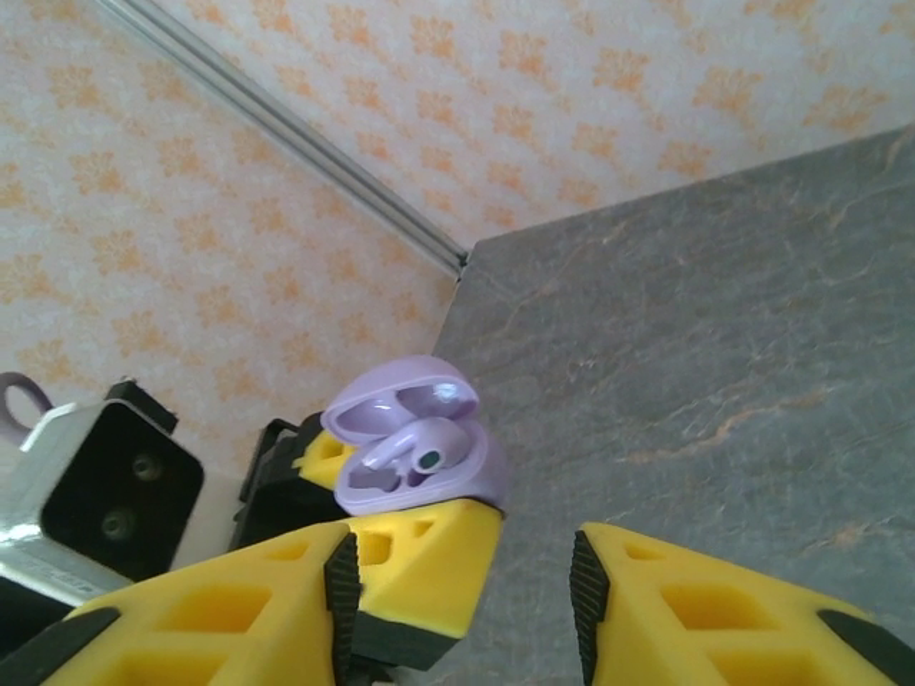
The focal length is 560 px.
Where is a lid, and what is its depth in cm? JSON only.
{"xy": [418, 386], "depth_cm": 15.0}
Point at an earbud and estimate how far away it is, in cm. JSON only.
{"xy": [436, 443], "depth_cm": 14.2}
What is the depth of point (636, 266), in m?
0.606
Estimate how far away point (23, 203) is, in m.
0.590
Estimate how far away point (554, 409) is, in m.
0.592
